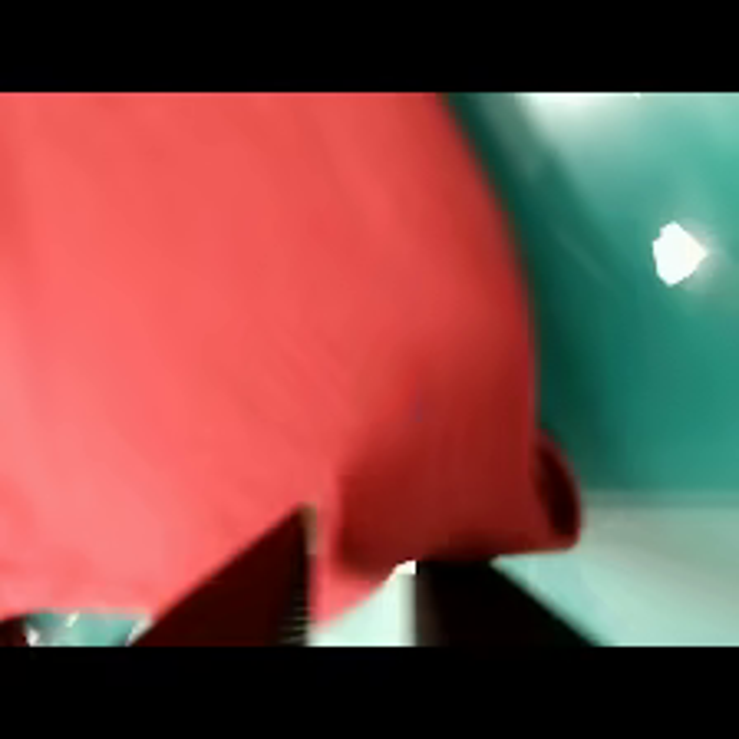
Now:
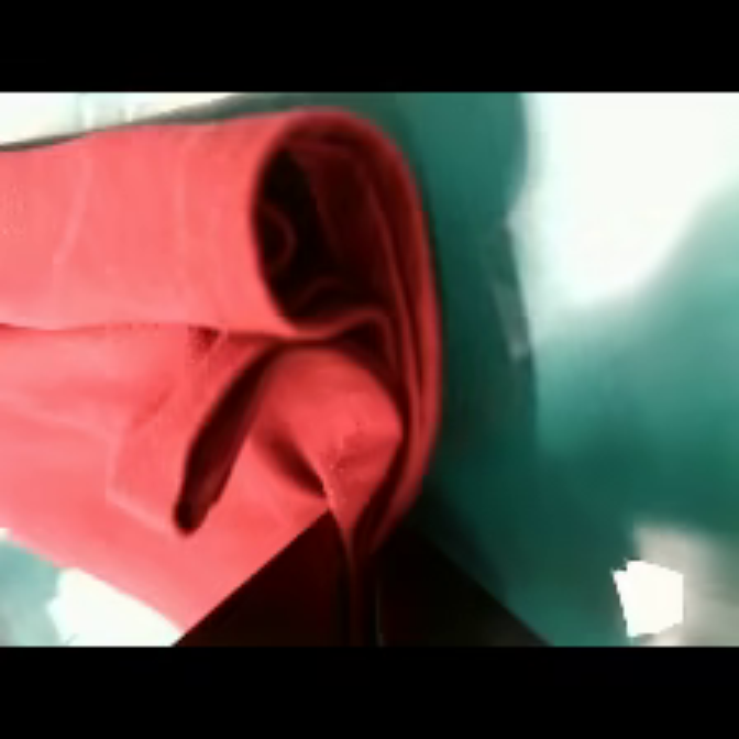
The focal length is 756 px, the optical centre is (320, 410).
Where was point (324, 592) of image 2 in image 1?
on the gripper
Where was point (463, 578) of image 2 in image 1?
on the gripper
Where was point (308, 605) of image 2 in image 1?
on the gripper
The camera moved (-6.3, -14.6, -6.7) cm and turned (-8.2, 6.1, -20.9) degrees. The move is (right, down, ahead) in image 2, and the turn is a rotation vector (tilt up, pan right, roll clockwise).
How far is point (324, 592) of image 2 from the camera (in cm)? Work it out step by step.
Match in image 1: it moves with the camera, so can't triangulate
Depth ≈ 12.2 cm
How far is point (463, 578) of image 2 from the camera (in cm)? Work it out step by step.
Match in image 1: it moves with the camera, so can't triangulate
Depth ≈ 12.9 cm
